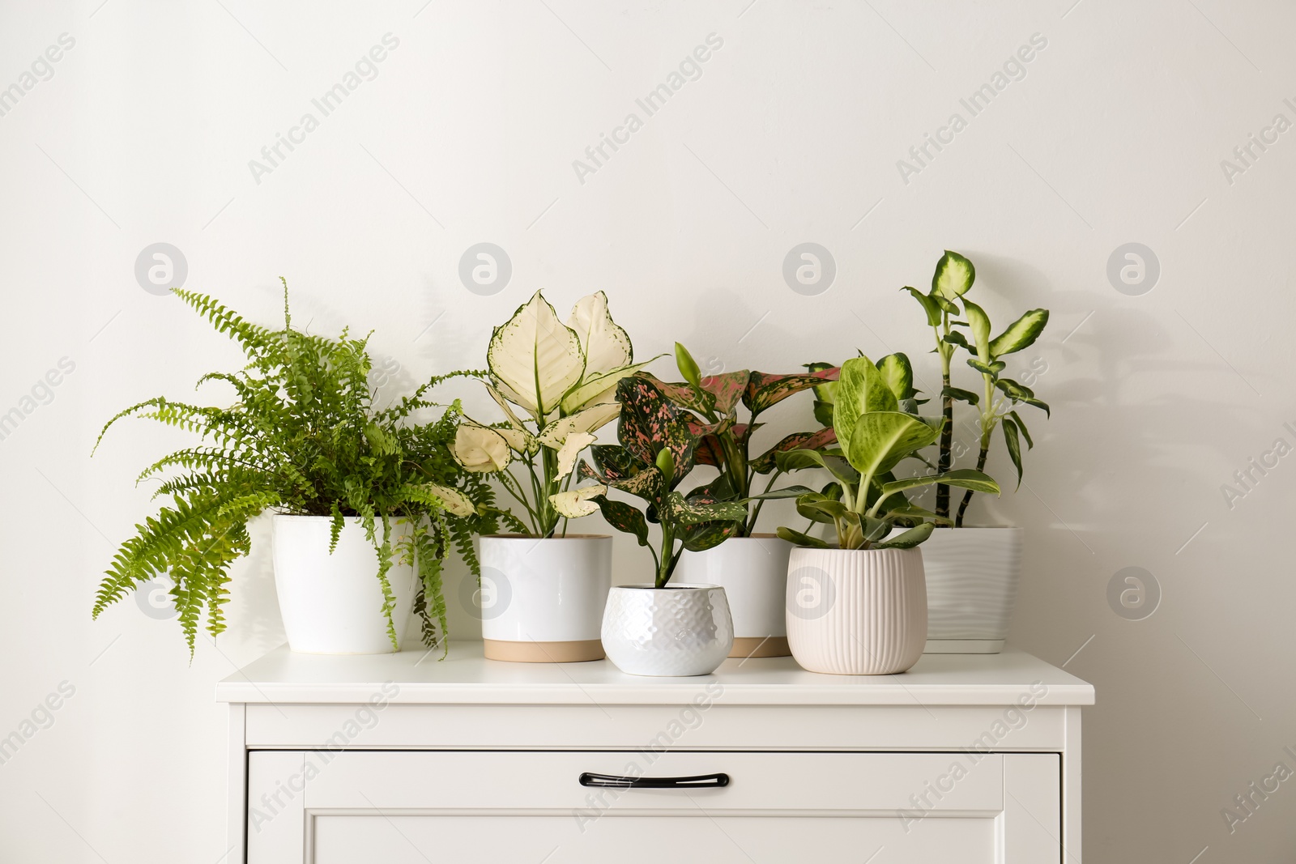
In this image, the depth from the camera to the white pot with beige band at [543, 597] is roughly 120 centimeters.
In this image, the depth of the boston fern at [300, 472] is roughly 121 centimeters.
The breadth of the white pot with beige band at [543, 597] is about 16 centimeters.
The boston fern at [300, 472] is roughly 38 centimeters across.
